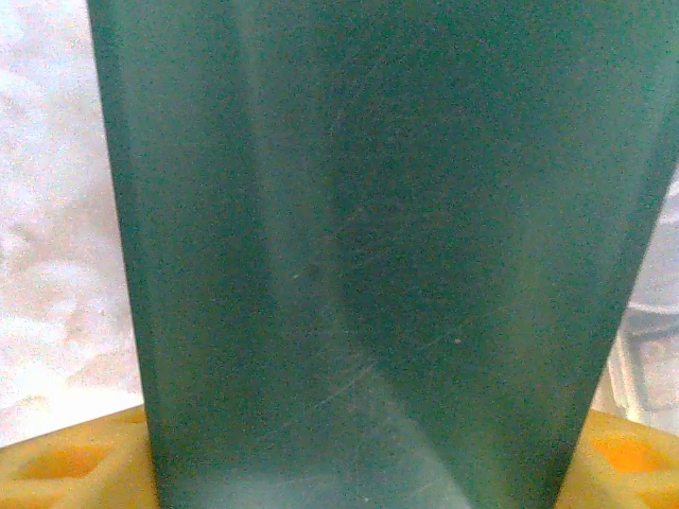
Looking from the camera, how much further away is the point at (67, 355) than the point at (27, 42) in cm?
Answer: Approx. 2.4 centimeters.
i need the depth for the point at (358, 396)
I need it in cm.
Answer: Approx. 6.1 centimeters.
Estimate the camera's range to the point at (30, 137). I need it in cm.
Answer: Approx. 7.9 centimeters.
